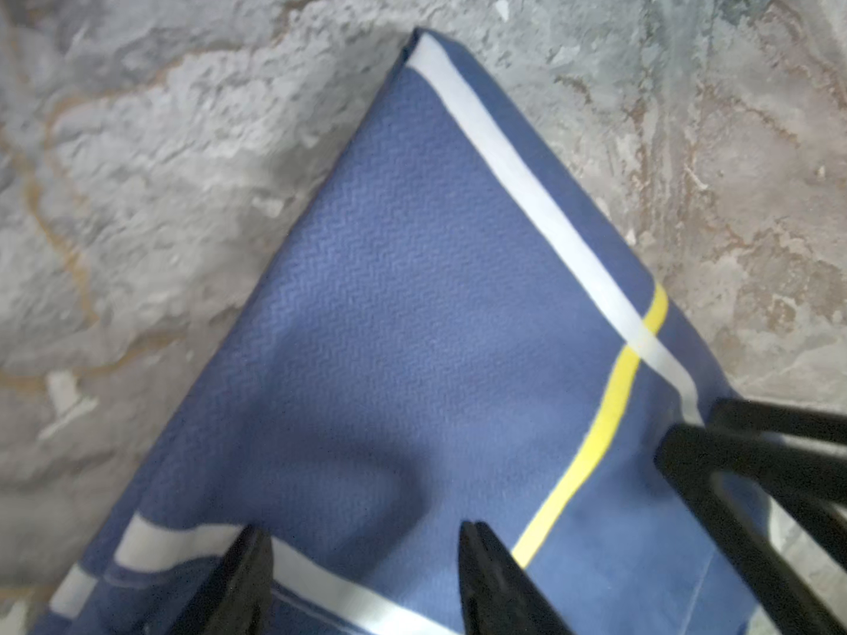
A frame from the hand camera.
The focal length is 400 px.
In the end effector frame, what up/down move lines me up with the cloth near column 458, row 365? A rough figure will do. up: 3 centimeters
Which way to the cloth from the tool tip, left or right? right
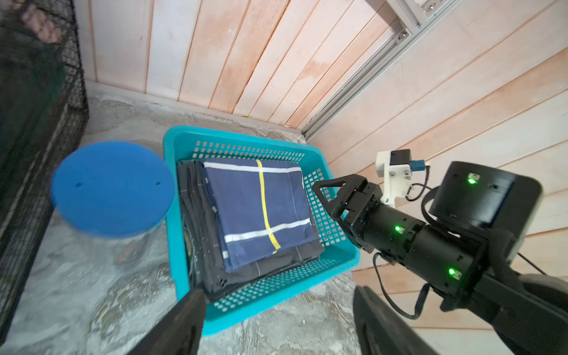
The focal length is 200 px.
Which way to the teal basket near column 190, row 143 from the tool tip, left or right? left
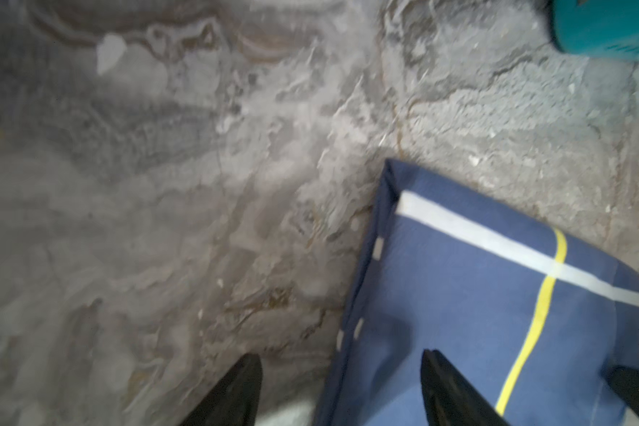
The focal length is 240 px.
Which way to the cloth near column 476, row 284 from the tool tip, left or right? right
